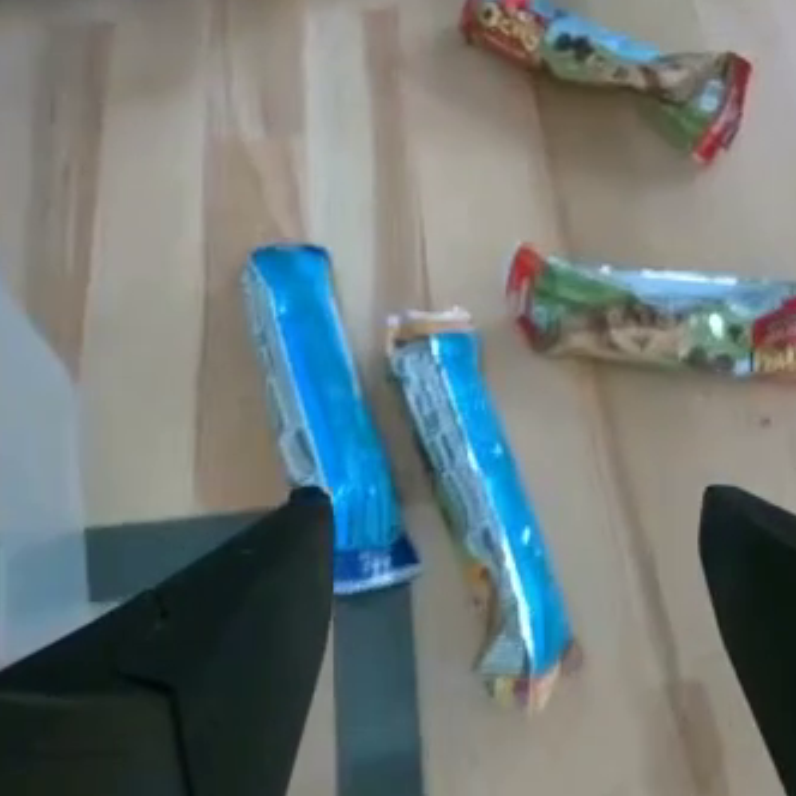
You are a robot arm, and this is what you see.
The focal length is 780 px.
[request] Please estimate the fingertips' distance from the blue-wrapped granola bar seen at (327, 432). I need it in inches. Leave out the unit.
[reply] 5.7
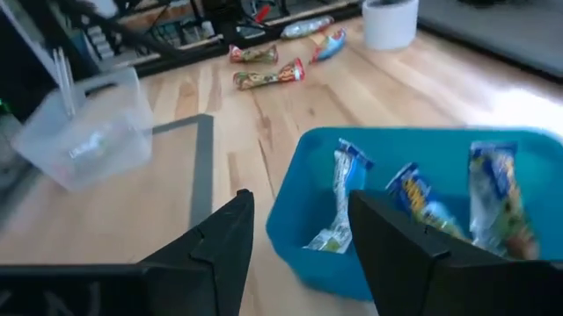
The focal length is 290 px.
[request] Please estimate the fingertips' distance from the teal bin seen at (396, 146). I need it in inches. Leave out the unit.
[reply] 6.3
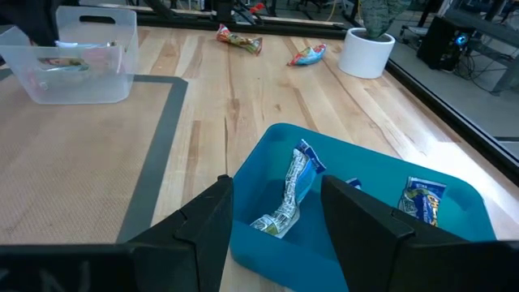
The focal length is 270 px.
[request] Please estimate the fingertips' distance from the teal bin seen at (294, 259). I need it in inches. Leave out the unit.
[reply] 3.5
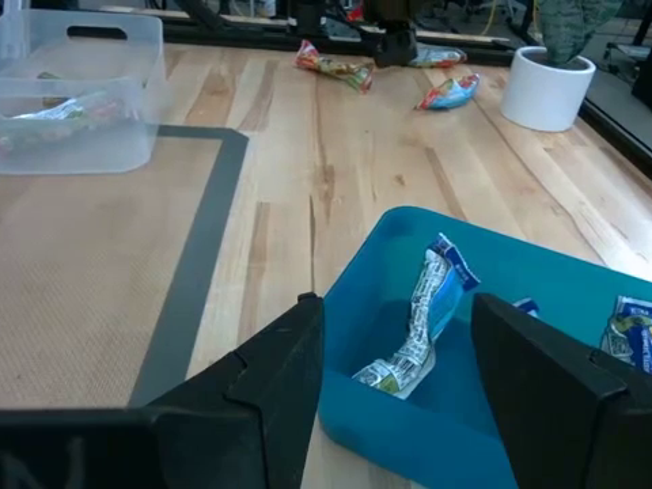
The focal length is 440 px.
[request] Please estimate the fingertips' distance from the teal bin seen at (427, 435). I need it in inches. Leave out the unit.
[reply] 3.5
